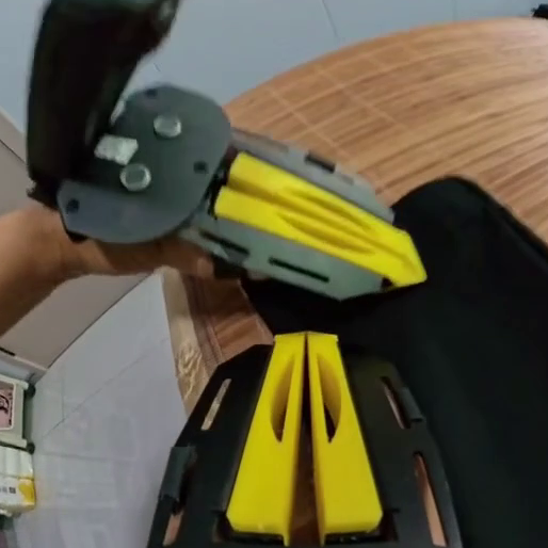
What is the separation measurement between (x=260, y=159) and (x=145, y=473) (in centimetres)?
110.8

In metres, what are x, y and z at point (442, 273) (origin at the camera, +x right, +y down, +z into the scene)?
(0.095, -0.004, 0.153)

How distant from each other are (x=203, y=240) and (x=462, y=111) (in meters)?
0.292

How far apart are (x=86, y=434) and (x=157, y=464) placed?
0.447 meters

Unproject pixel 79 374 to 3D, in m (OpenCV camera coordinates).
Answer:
(-0.927, 0.408, 1.182)

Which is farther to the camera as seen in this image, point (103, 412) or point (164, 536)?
point (103, 412)

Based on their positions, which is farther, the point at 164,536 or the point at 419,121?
the point at 419,121

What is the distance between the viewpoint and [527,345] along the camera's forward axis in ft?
0.369

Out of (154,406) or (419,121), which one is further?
(154,406)

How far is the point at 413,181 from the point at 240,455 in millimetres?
227

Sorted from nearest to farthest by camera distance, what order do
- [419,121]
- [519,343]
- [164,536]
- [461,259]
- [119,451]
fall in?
[164,536], [519,343], [461,259], [419,121], [119,451]

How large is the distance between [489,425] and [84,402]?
4.756 feet

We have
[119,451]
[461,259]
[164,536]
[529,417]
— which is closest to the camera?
[164,536]

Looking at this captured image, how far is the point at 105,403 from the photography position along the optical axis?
1034 mm

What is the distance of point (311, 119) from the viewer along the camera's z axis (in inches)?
11.98

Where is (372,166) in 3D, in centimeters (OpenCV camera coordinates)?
(8.0, -9.4, 24.0)

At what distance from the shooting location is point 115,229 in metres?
0.109

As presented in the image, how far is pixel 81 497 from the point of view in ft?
2.899

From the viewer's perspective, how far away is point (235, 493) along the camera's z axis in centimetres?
5.5

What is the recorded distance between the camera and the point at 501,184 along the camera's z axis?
187 mm

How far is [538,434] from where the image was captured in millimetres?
88

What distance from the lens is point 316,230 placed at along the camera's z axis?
130 millimetres

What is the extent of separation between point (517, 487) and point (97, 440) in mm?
1352
